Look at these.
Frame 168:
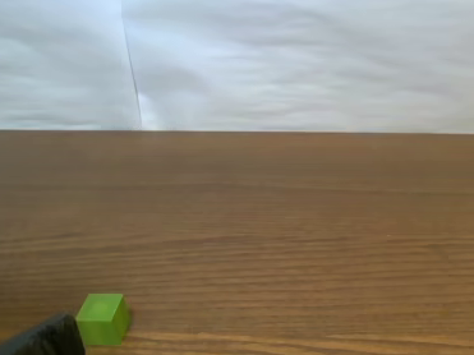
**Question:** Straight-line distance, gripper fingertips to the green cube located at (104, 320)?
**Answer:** Approx. 22.8 centimetres

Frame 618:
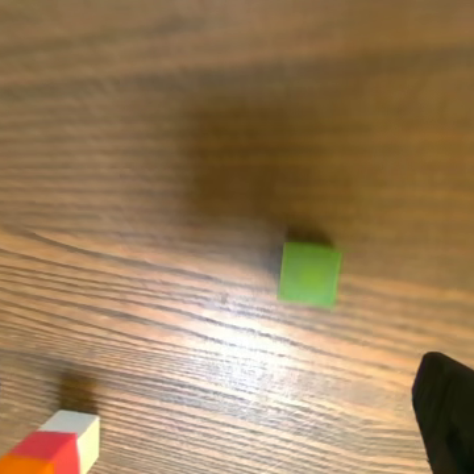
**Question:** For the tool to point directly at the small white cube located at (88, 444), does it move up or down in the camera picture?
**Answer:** Down

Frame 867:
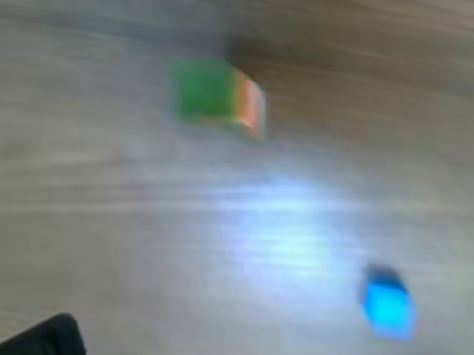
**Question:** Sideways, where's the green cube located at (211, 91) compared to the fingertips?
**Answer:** Left by 4.0 centimetres

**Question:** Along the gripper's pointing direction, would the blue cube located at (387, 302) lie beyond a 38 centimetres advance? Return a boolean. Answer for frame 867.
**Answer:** False

